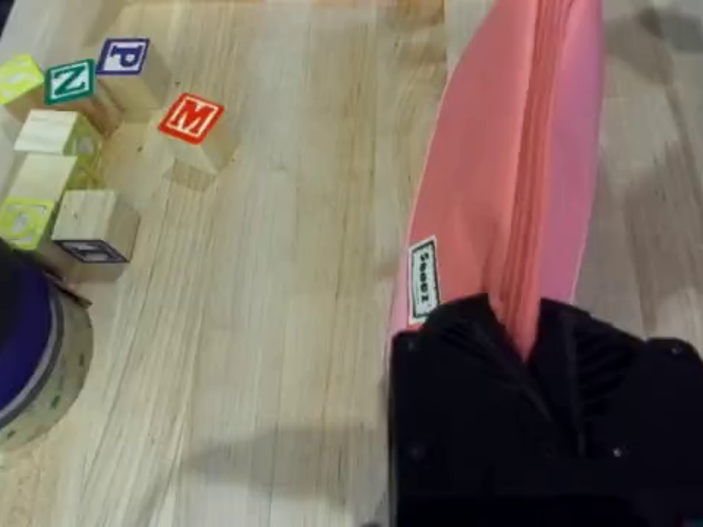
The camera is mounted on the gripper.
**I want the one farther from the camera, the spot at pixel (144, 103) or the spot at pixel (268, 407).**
I think the spot at pixel (144, 103).

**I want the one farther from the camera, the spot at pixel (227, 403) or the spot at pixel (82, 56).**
I think the spot at pixel (82, 56).

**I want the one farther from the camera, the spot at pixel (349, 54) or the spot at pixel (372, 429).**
I think the spot at pixel (349, 54).

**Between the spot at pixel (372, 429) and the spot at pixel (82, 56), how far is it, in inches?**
Around 12.6 inches, point to point.

